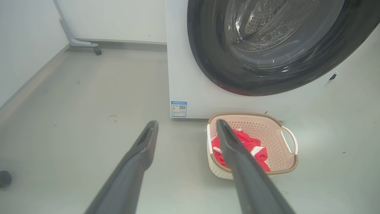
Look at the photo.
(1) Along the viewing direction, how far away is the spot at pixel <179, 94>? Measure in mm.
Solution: 600mm.
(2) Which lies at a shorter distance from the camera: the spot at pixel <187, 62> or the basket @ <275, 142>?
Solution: The spot at pixel <187, 62>.
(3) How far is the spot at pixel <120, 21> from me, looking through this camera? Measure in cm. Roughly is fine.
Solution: 102cm.
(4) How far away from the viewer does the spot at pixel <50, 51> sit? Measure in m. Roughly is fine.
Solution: 0.93m.
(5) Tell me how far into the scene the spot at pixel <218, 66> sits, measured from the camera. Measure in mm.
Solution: 467mm.
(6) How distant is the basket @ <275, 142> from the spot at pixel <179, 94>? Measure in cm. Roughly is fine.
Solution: 44cm.
